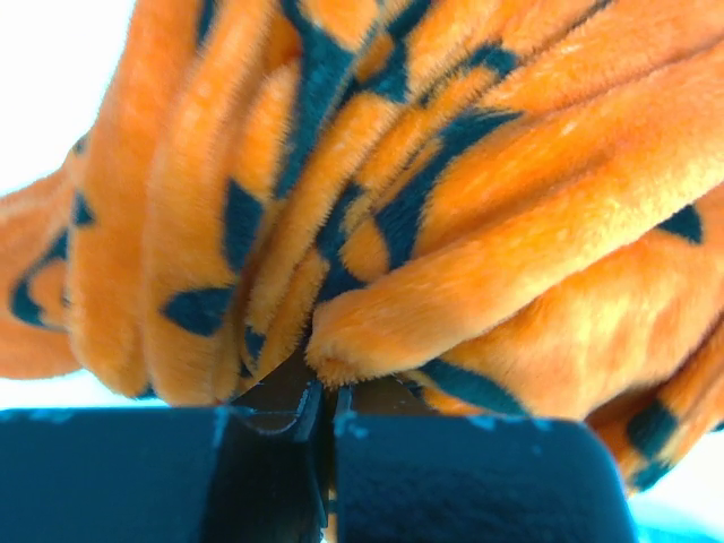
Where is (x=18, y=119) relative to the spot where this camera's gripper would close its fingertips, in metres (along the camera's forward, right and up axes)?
(0.060, -0.160, 0.092)

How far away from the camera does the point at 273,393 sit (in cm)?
8.4

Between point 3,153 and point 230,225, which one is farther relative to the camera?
point 3,153

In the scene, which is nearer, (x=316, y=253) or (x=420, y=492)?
(x=420, y=492)

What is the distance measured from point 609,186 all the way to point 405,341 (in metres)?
0.047

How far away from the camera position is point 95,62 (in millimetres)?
218

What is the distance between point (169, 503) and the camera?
29 mm

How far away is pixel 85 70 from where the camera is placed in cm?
21.7

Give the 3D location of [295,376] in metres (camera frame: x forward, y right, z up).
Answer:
(0.093, -0.014, -0.021)

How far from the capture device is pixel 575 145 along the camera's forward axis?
0.085m

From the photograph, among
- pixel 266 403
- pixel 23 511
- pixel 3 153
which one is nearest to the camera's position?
pixel 23 511

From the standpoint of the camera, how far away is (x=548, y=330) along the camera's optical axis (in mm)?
90

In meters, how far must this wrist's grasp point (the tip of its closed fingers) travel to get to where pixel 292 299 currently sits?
0.040

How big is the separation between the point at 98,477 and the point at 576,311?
0.089 m

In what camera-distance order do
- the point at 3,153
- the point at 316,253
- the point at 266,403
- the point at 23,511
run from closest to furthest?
the point at 23,511 < the point at 266,403 < the point at 316,253 < the point at 3,153

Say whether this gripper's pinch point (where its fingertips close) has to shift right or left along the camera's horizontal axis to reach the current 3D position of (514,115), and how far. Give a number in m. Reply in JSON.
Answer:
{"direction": "right", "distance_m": 0.037}

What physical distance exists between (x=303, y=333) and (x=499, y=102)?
70mm

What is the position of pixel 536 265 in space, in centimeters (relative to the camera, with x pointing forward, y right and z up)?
(8.2, 3.2, 0.2)

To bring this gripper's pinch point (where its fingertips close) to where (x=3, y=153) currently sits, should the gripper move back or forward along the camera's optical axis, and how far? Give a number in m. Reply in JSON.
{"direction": "forward", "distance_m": 0.060}

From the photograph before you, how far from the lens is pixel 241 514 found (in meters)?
0.041

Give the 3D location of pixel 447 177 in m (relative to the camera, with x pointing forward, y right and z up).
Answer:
(0.090, 0.018, 0.020)

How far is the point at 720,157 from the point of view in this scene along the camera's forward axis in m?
0.080

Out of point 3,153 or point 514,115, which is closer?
point 514,115

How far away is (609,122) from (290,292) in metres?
0.079

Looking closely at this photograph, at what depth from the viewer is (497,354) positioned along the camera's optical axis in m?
0.092

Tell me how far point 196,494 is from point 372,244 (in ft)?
0.238
